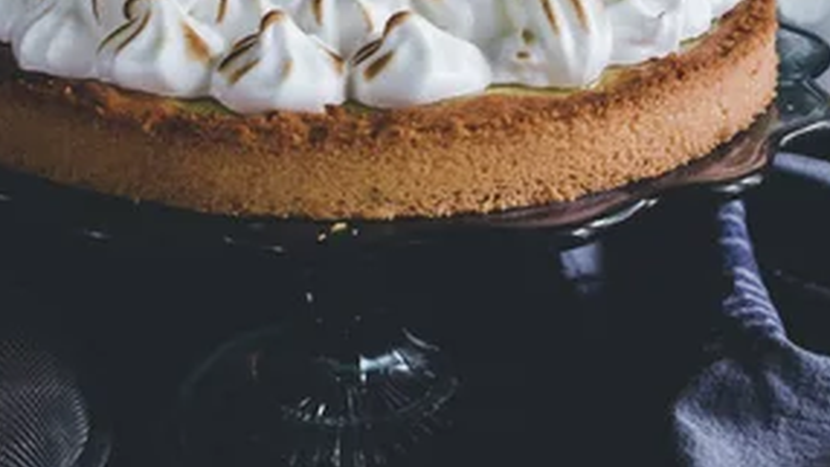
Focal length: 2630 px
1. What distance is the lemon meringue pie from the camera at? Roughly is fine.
roughly 760mm
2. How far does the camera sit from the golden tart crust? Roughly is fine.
roughly 720mm
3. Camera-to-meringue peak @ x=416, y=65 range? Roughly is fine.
roughly 734mm
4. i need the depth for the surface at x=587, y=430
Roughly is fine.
roughly 810mm
